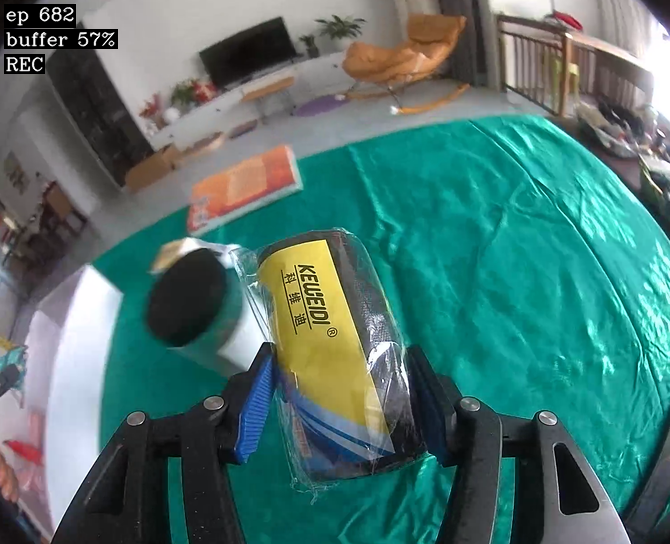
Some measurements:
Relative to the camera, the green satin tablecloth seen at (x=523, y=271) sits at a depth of 238 millimetres.
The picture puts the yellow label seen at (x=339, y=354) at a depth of 97 millimetres.
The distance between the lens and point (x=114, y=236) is 2040 millimetres.
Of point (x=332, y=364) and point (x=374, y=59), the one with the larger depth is point (x=374, y=59).
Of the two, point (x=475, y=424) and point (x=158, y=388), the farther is point (x=158, y=388).
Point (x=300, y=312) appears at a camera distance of 107 millimetres.
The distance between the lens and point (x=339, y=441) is 83 millimetres.
